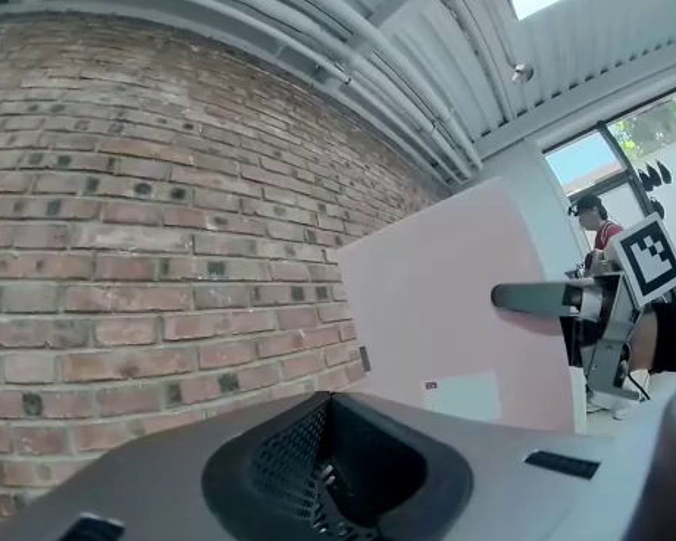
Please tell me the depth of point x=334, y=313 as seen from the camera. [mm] 626 mm or so.
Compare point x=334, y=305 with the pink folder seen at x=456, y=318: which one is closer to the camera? The nearer one is the pink folder seen at x=456, y=318.
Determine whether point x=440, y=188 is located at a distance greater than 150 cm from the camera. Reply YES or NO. YES
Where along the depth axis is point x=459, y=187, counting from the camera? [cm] Its depth is about 257.3 cm.
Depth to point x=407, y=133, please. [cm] 160.3 cm or so.
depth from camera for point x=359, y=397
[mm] Depth: 97 mm.
